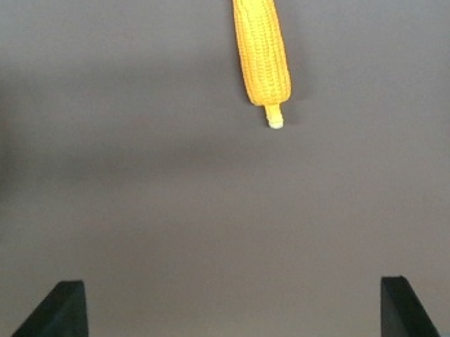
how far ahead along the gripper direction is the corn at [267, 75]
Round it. 15in in the pointing direction.
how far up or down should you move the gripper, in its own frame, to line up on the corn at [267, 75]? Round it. Shift 2in up.
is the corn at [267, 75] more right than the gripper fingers yes
